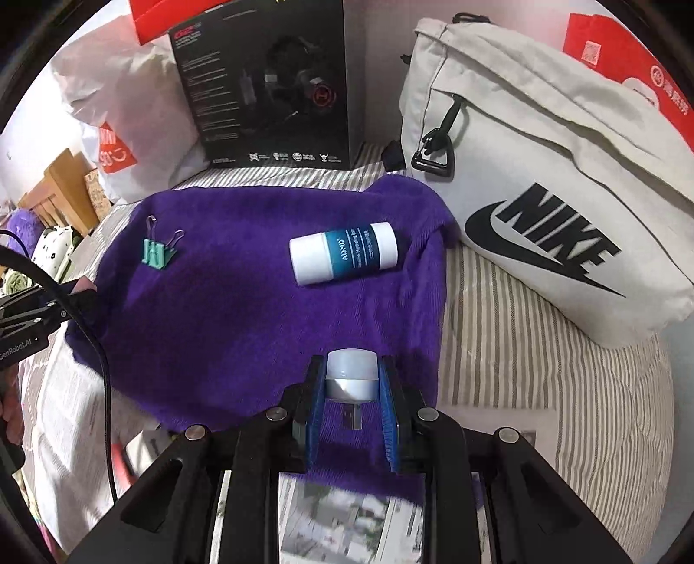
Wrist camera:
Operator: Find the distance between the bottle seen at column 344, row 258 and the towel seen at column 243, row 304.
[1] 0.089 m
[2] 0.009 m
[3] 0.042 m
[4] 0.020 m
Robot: [1] 0.089 m
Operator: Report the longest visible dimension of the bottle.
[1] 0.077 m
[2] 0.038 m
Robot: [1] 0.077 m
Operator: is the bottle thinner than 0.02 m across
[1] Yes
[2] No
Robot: [2] No
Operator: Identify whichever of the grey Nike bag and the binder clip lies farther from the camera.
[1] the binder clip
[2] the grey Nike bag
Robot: [1] the binder clip
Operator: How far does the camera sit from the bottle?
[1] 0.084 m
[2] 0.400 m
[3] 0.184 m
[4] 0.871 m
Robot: [3] 0.184 m
